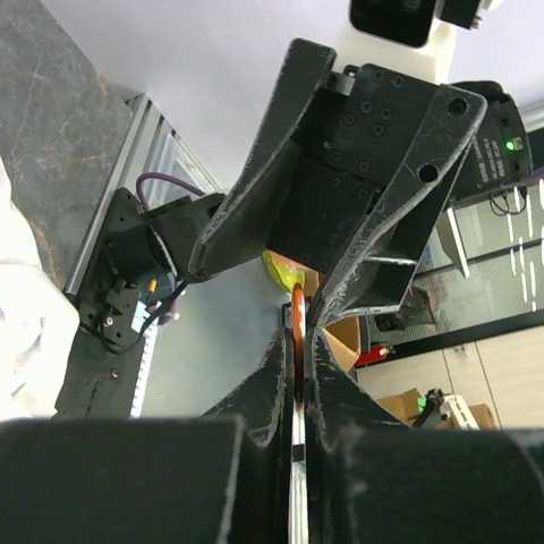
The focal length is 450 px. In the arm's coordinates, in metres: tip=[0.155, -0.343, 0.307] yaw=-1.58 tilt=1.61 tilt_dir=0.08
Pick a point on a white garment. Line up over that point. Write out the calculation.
White garment: pixel (6, 322)
Where the gripper would land: (300, 329)
Gap right in the picture ≈ 0.021 m (measured parallel to the ground, though from here the point appears left of the landing spot)
Gap up in the picture ≈ 0.113 m
Picture right, in the arm's axes = (cos(yaw), sin(yaw)) = (cos(-1.58), sin(-1.58)) = (-0.009, -1.000)
Picture up, in the arm's axes = (-sin(yaw), cos(yaw)) = (1.000, -0.009)
Move = gap right × picture right + gap up × picture up = 0.021 × (-0.009, -1.000) + 0.113 × (1.000, -0.009) = (0.113, -0.022) m
New position = tip + move = (0.155, -0.343) + (0.113, -0.022) = (0.268, -0.365) m
Length of the move = √(0.113² + (-0.022)²) = 0.115 m
Lined up before moving (within 0.02 m)? 0.115 ≥ 0.02, so no
